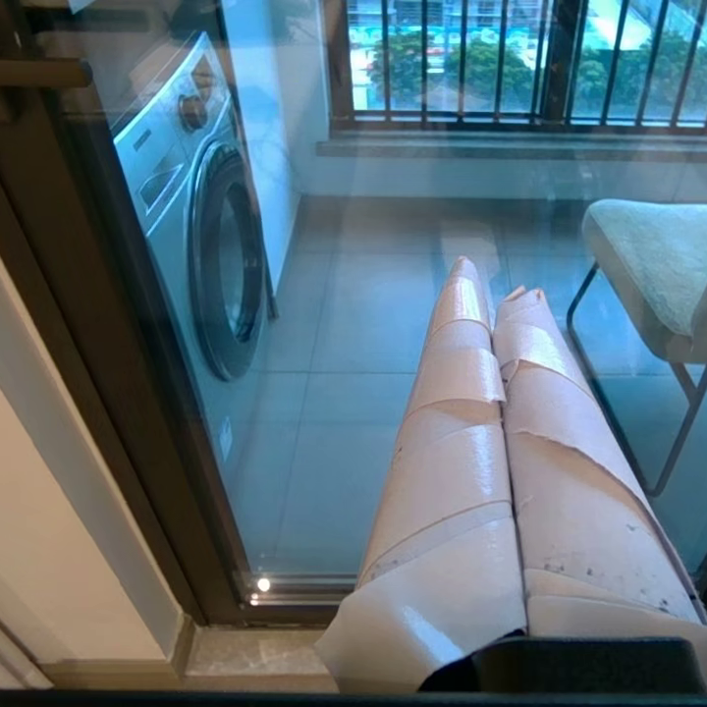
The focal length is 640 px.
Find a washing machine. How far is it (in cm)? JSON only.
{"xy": [179, 140], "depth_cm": 58.3}
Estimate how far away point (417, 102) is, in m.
0.57
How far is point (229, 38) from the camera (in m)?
0.52
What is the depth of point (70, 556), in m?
0.82
